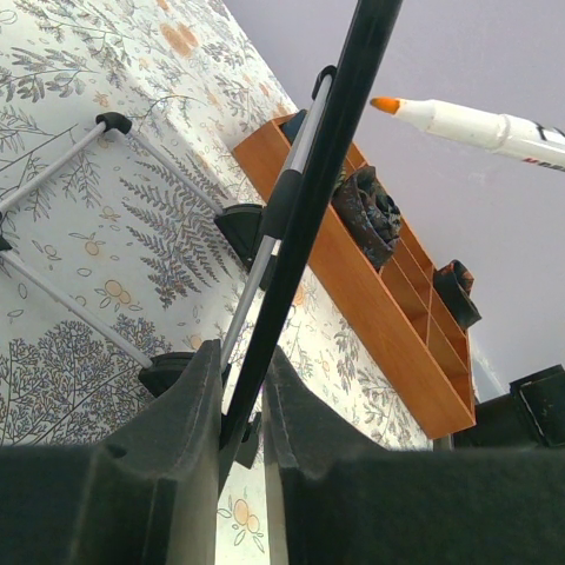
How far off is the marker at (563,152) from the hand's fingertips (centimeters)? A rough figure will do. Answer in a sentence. The marker at (563,152) is located 10 cm from the end effector's fingertips.
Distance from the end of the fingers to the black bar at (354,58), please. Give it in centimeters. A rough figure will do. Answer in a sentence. The gap between the jaw tips and the black bar at (354,58) is about 9 cm.
